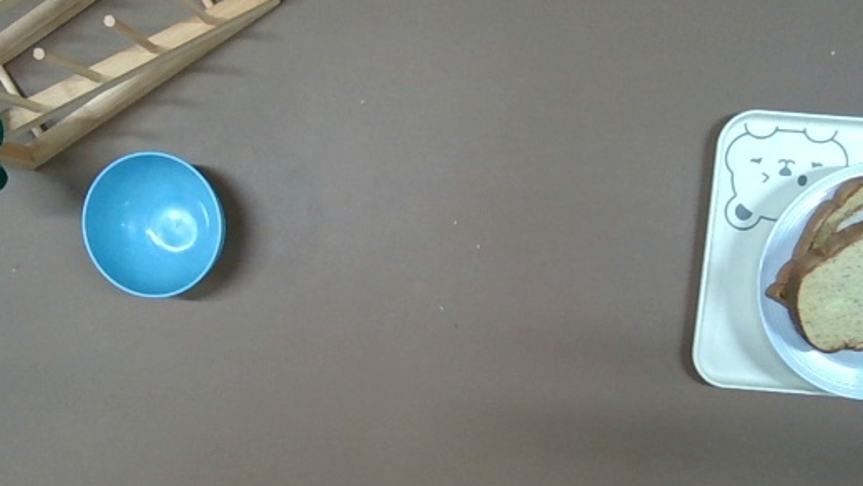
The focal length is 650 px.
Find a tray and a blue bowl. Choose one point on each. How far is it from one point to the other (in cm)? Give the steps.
Tray: at (770, 151), depth ~ 61.2 cm
Blue bowl: at (153, 226), depth ~ 63.4 cm
Offset across the image ~ 60.4 cm
Depth offset = 63.4 - 61.2 = 2.2 cm
Straight-line distance = sqrt(offset across the image**2 + depth offset**2) = sqrt(60.4**2 + 2.2**2) = 60.4 cm
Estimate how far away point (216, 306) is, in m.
0.654
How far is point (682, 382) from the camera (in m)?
0.639
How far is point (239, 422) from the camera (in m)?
0.664
